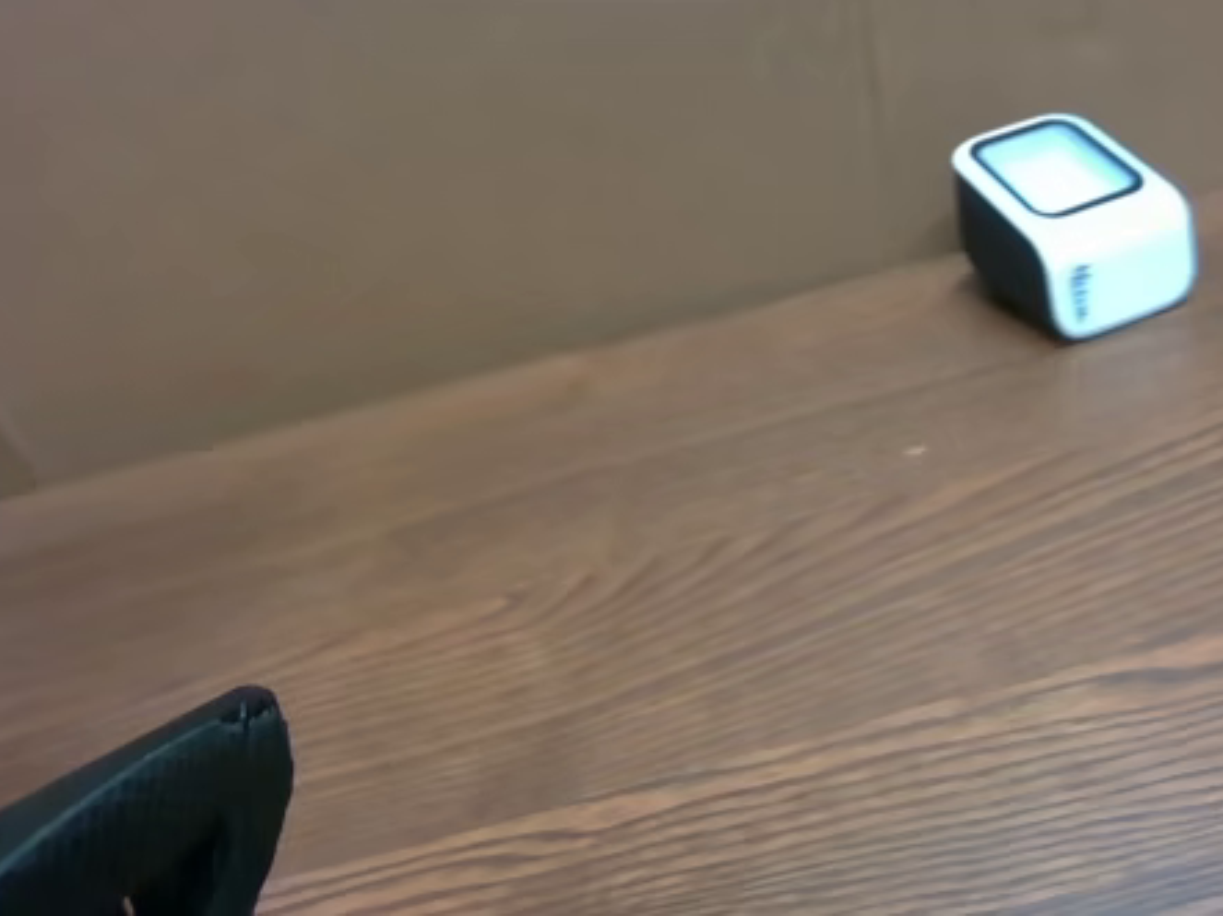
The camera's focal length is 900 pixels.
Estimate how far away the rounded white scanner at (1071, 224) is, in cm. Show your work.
Actual size ≈ 11.4 cm
Opposite edges: (973, 257), (1178, 189)
Size in pixels = √((1178 − 973)² + (257 − 189)²) = 216 px
Depth = focal length × actual size / size in pixels = 900 × 11.4 / 216 = 47.5 cm
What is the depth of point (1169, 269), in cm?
48.2
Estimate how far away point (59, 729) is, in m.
0.390
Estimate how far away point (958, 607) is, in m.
0.338
